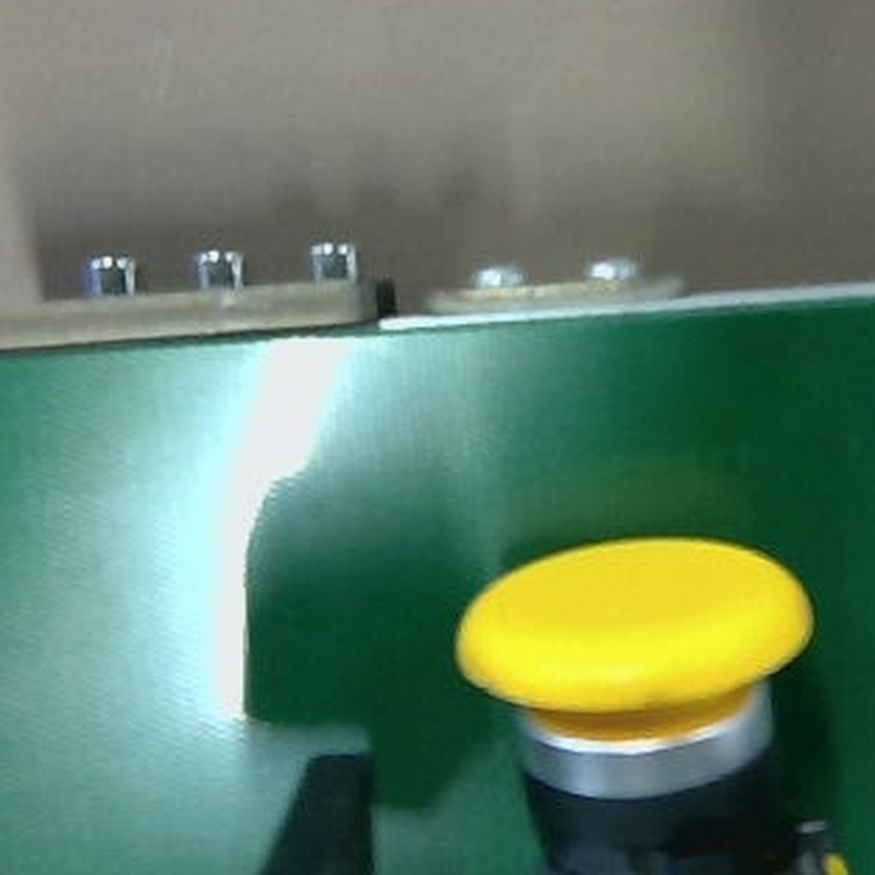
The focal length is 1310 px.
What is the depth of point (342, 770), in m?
0.15
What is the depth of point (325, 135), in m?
0.23
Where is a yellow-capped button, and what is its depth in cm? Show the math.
Pixel: (635, 624)
Endpoints: (455, 636), (813, 617)
Size in pixels = √((813 − 455)² + (636 − 617)²) = 359 px
Physical size ≈ 4.3 cm
Distance from the camera = focal length × physical size / size in pixels = 1310 × 4.3 / 359 = 15.7 cm
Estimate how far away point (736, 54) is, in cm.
22.9
